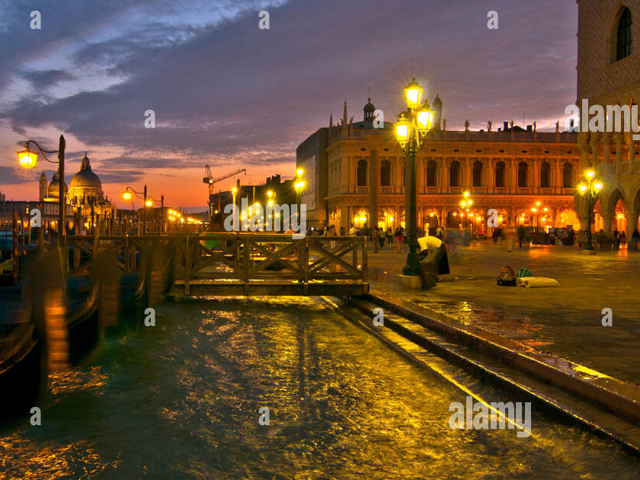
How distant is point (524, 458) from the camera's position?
3.88m

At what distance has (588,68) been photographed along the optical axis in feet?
132

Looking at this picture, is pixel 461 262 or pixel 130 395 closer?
pixel 130 395

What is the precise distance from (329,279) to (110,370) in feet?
24.9

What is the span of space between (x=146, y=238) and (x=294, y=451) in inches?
384

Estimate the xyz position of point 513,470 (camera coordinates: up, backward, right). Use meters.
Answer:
(-1.35, -3.68, 1.13)

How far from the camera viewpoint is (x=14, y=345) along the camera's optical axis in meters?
4.59

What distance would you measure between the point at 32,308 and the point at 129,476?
220cm

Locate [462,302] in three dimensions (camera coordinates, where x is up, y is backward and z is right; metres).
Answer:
(-1.06, -10.65, 2.40)

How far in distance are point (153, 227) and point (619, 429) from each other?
4067 cm

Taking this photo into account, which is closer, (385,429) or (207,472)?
(207,472)

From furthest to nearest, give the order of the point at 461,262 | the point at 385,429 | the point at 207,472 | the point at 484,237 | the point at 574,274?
the point at 484,237 → the point at 461,262 → the point at 574,274 → the point at 385,429 → the point at 207,472

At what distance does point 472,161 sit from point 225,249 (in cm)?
4901

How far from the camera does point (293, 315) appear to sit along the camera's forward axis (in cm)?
1093

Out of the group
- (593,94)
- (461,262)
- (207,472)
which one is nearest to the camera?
(207,472)

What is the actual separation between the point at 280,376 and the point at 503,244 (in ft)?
137

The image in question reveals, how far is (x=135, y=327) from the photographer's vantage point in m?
9.61

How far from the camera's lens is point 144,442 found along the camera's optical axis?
4082 millimetres

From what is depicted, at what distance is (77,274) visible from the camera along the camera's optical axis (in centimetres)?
1284

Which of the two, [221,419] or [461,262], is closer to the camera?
[221,419]

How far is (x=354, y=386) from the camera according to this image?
18.6ft

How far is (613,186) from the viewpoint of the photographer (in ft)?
123

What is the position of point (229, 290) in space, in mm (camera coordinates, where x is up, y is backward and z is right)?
(-1082, -12949, -1935)
